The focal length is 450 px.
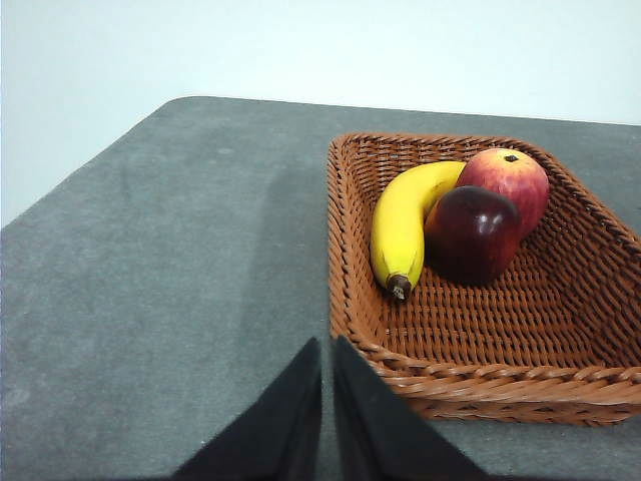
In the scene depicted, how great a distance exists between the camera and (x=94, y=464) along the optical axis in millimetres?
213

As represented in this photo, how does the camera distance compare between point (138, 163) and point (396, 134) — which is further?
point (138, 163)

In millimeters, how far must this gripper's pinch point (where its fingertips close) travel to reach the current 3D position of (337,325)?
89

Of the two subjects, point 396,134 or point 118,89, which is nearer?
point 396,134

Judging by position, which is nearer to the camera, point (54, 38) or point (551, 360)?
point (551, 360)

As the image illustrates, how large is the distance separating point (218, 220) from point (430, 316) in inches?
8.20

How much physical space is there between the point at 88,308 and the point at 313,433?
25.3cm

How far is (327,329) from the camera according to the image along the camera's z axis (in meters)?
0.295

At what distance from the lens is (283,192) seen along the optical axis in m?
0.458

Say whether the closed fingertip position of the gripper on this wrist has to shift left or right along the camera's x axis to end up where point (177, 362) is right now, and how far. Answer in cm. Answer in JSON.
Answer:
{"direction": "left", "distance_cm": 8.9}

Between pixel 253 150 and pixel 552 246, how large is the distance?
348mm

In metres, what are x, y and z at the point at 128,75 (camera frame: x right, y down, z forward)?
(-0.304, -0.252, 0.698)

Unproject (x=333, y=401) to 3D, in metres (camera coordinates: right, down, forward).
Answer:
(0.003, 0.088, 0.250)

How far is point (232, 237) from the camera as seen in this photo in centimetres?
38.3

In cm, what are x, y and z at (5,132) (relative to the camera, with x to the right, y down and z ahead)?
(-52.8, -17.7, 74.6)

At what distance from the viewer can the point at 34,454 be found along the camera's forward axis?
0.706 feet

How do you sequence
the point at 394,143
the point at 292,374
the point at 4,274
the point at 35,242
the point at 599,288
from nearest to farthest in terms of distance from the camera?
1. the point at 292,374
2. the point at 599,288
3. the point at 4,274
4. the point at 35,242
5. the point at 394,143

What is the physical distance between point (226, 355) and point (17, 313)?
0.144 m

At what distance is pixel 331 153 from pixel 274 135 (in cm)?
22.8

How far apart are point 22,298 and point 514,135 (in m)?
0.601

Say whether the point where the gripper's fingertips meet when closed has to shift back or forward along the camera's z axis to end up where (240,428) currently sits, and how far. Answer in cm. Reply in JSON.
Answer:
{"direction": "back", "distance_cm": 4.4}

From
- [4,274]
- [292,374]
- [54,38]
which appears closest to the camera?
[292,374]

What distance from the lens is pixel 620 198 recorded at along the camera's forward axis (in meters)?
0.484

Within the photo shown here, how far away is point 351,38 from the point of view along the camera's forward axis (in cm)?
66.1

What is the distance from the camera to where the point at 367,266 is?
0.297 m

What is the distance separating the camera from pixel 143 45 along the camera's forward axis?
674 mm

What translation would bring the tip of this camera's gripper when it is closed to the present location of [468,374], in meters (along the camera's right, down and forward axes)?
(0.058, 0.026, 0.068)
